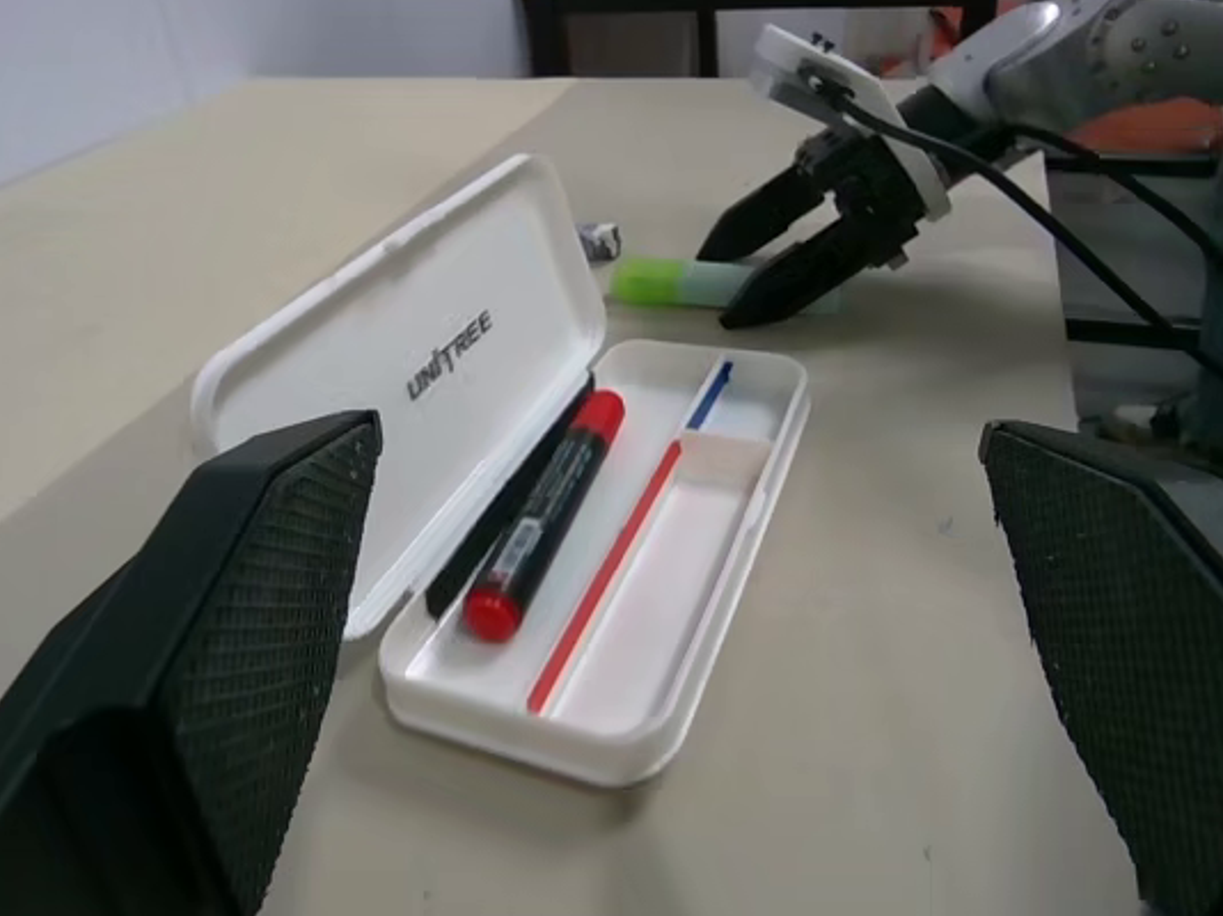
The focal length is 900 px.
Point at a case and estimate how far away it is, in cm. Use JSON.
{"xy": [463, 328], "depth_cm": 30.3}
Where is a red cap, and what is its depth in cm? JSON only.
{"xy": [493, 617], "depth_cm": 25.8}
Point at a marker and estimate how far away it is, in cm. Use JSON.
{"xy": [514, 571], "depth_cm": 26.8}
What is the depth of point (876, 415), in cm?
34.6
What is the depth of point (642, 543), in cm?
29.0
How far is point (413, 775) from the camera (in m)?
0.226
